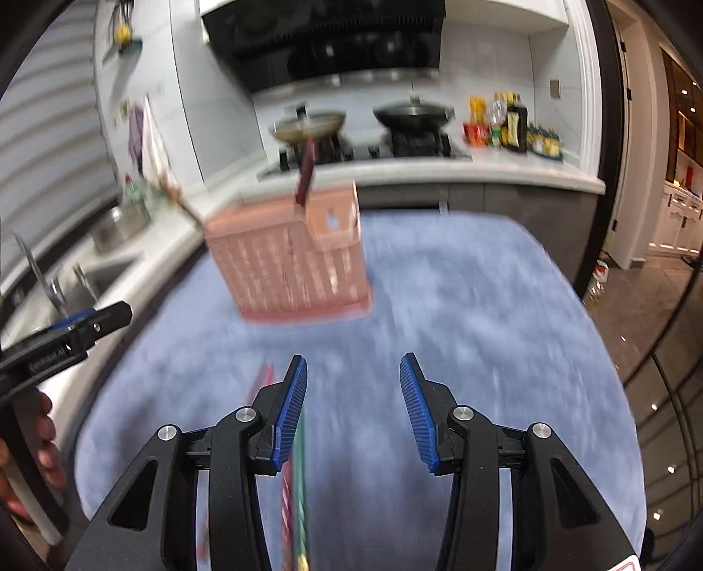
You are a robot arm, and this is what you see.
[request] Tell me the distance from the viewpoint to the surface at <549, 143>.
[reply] 0.786 metres
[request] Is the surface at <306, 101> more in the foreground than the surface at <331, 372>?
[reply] no
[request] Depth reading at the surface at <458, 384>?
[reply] 0.239 metres
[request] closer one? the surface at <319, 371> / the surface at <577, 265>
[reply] the surface at <319, 371>
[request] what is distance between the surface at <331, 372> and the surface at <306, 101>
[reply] 1.320 metres
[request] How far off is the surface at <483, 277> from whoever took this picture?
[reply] 0.350 metres
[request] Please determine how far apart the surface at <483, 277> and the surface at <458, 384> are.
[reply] 0.176 metres
